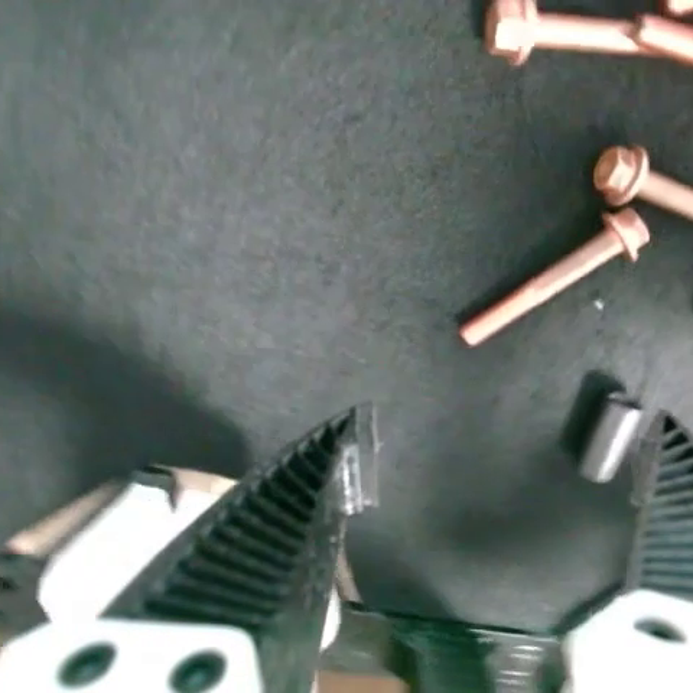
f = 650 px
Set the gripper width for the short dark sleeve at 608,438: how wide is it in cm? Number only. 1.7
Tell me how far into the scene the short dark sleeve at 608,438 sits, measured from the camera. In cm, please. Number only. 25.2
